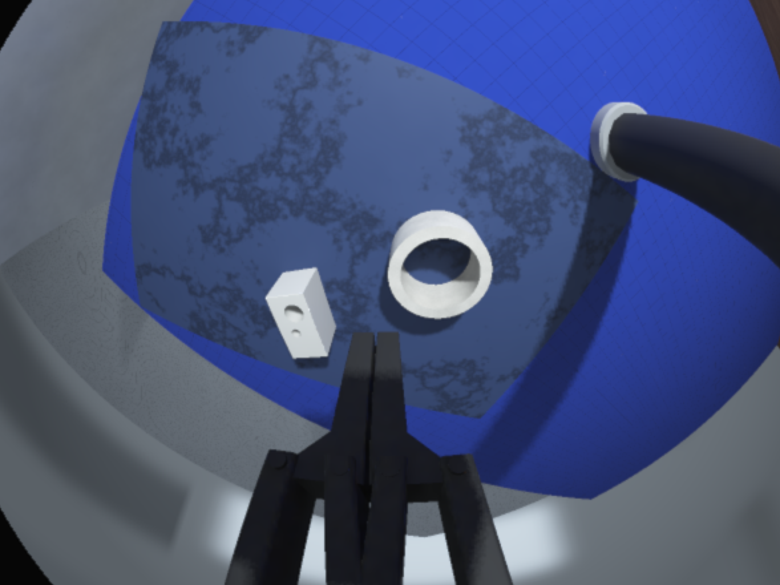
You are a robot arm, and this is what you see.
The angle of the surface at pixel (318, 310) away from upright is 0°.
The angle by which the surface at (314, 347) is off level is 1°.
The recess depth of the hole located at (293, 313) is 24 mm.
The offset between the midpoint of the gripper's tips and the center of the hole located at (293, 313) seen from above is 145 mm.
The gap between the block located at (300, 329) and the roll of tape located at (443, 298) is 85 mm.
